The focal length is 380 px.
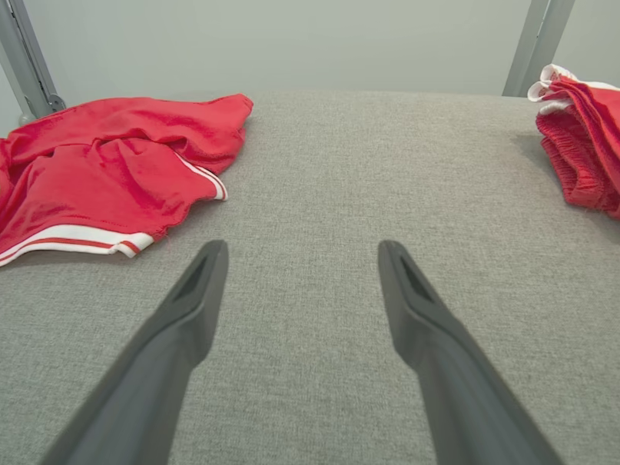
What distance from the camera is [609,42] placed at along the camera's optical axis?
0.696m

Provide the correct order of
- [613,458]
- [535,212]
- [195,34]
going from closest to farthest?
1. [613,458]
2. [535,212]
3. [195,34]

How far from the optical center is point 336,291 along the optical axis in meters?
0.223

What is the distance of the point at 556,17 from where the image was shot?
0.679m

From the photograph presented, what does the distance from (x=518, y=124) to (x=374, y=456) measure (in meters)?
0.350

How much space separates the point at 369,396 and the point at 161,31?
0.789m

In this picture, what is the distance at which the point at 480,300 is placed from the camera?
8.65 inches

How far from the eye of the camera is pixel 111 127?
1.001ft

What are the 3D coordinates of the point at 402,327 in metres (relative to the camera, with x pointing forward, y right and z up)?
(0.086, 0.021, -0.021)

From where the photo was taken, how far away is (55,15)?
2.325ft

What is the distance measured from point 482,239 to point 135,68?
31.05 inches

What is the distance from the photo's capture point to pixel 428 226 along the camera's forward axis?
0.262 metres

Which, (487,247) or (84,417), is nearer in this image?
(84,417)

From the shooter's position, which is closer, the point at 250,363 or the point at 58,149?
the point at 250,363

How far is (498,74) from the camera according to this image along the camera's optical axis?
746 millimetres

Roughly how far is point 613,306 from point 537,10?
2.211 ft

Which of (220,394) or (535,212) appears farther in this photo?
(535,212)

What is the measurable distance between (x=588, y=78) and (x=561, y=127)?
1.973 ft

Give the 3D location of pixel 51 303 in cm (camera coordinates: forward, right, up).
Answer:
(21.7, -15.6, -4.3)

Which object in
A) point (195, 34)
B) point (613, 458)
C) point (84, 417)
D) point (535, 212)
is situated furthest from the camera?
point (195, 34)

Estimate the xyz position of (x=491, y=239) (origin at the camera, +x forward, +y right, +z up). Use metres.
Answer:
(0.254, 0.120, -0.005)

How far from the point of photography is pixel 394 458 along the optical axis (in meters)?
0.169

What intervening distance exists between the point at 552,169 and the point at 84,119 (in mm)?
410
